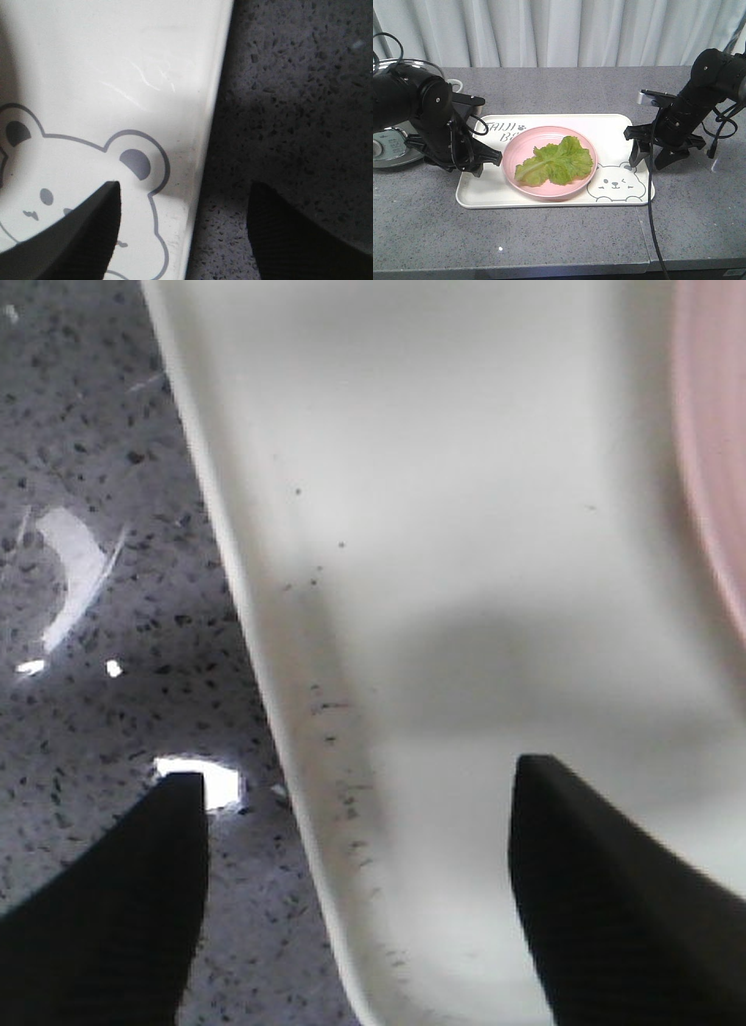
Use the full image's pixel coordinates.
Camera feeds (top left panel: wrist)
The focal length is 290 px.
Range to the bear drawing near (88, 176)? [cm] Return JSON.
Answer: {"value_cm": 15.5}
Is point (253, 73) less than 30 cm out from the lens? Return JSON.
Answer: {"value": true}
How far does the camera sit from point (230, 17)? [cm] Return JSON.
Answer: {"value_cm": 11.4}
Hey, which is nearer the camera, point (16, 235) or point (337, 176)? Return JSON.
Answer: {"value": "point (337, 176)"}
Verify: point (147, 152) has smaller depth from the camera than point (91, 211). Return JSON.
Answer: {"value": false}
